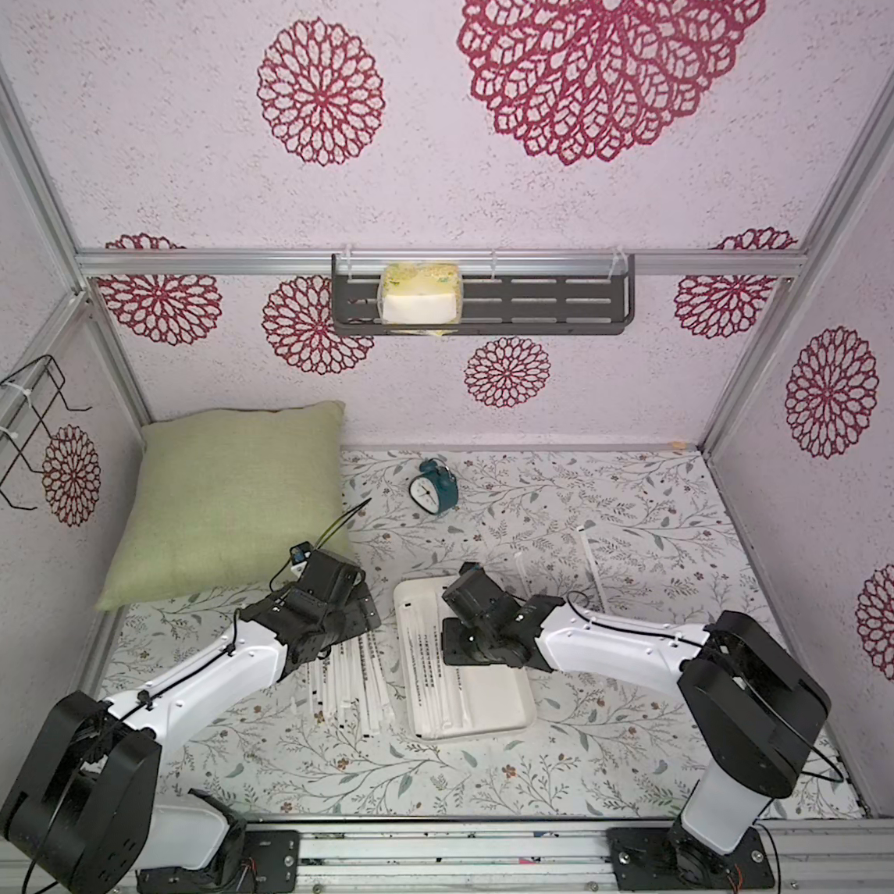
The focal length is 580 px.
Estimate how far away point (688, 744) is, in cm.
85.5
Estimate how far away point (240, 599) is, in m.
1.012
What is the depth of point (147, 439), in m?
1.184
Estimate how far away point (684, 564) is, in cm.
105.6
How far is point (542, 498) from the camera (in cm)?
116.3
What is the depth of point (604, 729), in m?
0.869
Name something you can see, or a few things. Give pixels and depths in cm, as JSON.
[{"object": "teal alarm clock", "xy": [435, 486], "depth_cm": 108.1}, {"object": "aluminium base rail", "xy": [822, 860], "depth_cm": 77.2}, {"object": "yellow sponge block", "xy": [422, 295], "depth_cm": 92.2}]
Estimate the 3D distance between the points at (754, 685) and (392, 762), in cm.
50.9
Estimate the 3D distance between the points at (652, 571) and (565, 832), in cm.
47.4
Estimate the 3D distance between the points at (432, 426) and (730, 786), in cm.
86.5
